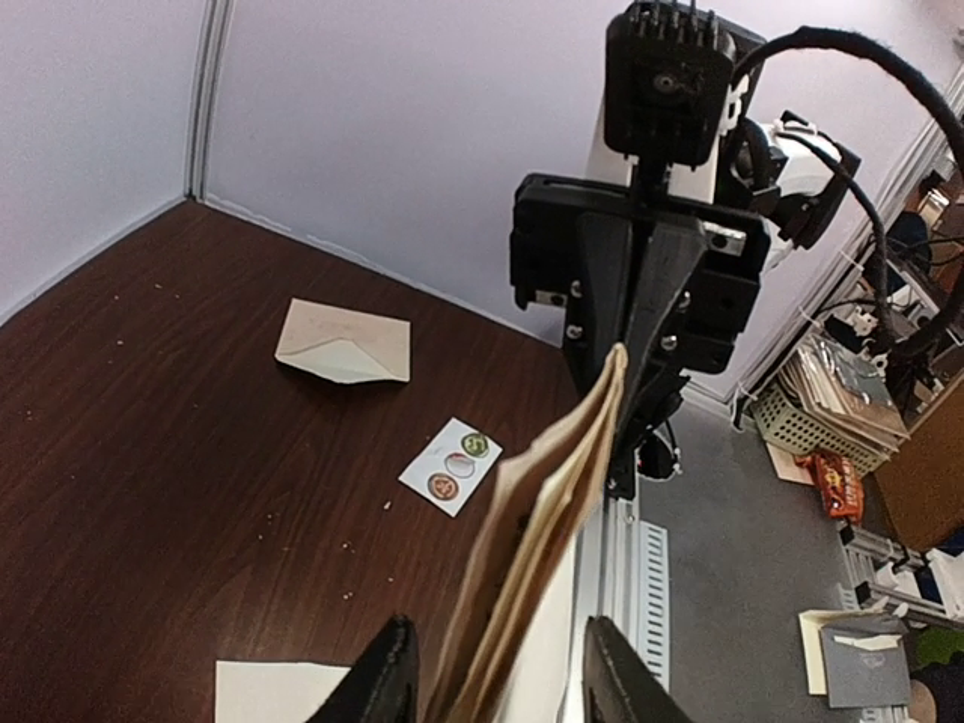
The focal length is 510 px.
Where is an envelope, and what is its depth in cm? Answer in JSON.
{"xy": [350, 347], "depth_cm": 59.7}
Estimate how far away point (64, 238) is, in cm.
48.9
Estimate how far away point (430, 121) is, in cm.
63.9
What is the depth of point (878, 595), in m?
0.546
